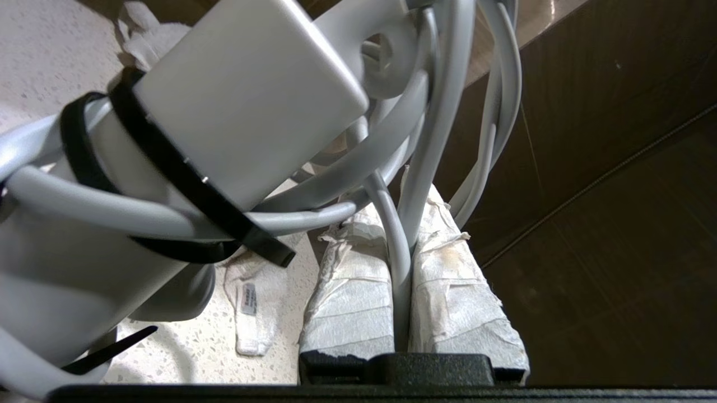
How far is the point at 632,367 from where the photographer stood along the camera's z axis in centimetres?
92.1

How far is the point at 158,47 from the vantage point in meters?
0.390

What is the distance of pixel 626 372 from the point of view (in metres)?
0.927

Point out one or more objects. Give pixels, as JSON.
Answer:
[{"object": "hair dryer", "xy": [185, 145]}, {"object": "countertop", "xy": [50, 67]}]

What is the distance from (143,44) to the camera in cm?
37.7
